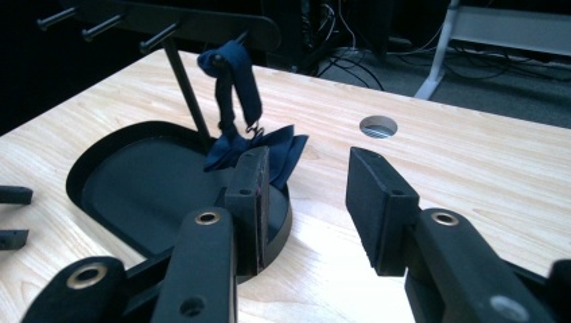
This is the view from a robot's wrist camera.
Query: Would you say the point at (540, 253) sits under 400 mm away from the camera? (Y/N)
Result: Y
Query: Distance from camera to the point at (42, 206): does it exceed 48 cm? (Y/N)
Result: N
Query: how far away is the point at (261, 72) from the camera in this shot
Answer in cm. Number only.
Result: 54
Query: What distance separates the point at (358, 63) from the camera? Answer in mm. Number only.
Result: 1764
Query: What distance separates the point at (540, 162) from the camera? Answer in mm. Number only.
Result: 323
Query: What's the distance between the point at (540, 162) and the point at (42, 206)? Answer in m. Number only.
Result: 0.59
